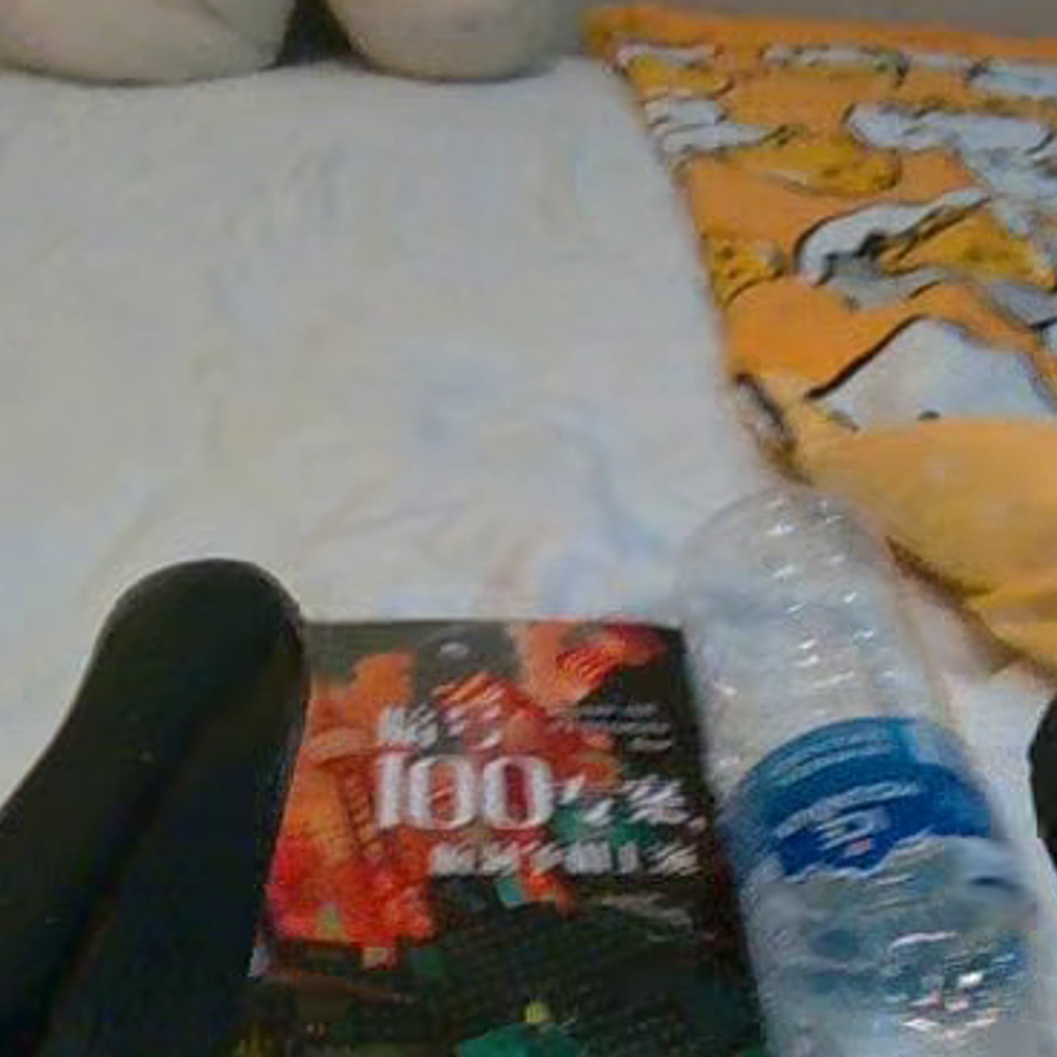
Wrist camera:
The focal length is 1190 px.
The blue label at <859, 787> — depth? (in cm) 25.4
